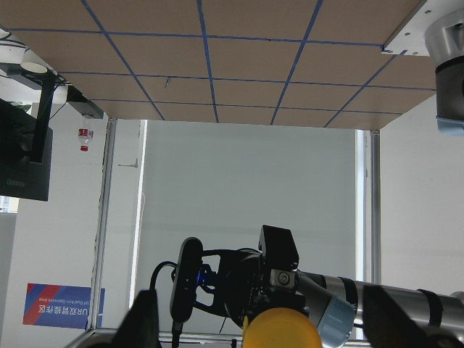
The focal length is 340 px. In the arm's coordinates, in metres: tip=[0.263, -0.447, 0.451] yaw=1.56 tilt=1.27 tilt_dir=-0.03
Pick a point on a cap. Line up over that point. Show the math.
Cap: at (279, 328)
Going straight down, the gripper lands: above the picture
Gap right in the picture ~ 0.022 m
Gap up in the picture ~ -0.079 m
Picture right, in the arm's axes = (cos(yaw), sin(yaw)) = (cos(1.56), sin(1.56)) = (0.011, 1.000)
Picture up, in the arm's axes = (-sin(yaw), cos(yaw)) = (-1.000, 0.011)
Move = gap right * picture right + gap up * picture up = 0.022 * (0.011, 1.000) + (-0.079) * (-1.000, 0.011) = (0.079, 0.021) m
New position = tip + move = (0.263, -0.447) + (0.079, 0.021) = (0.342, -0.426) m
Distance to move = sqrt(0.079**2 + 0.021**2) = 0.082 m
Lined up to begin with (within 0.02 m)? 0.082 >= 0.02, so no
